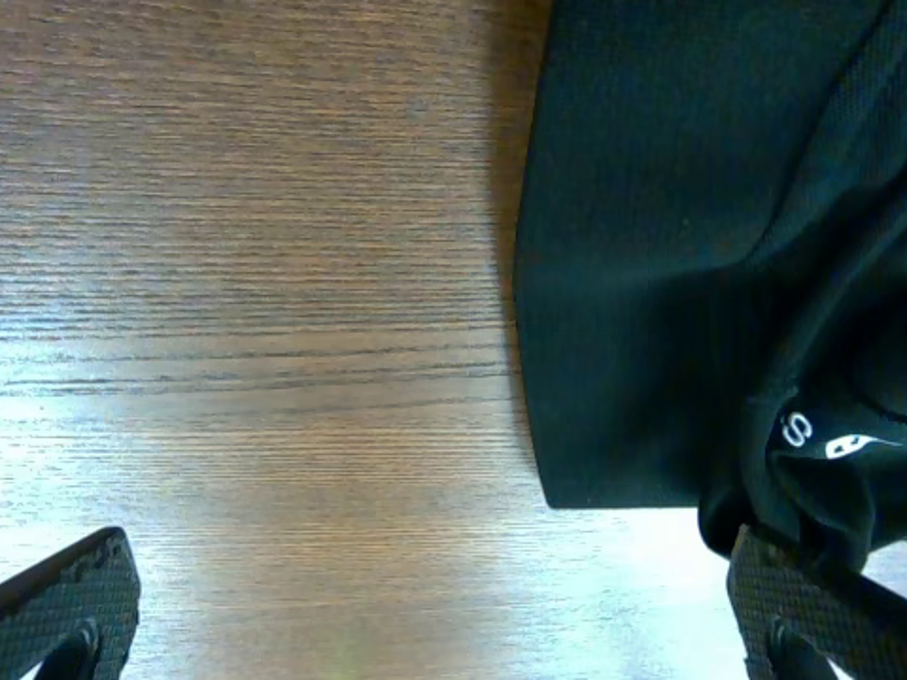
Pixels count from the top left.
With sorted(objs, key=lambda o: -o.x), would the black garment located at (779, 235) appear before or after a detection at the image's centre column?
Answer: before
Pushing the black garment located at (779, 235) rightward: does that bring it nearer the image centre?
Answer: no
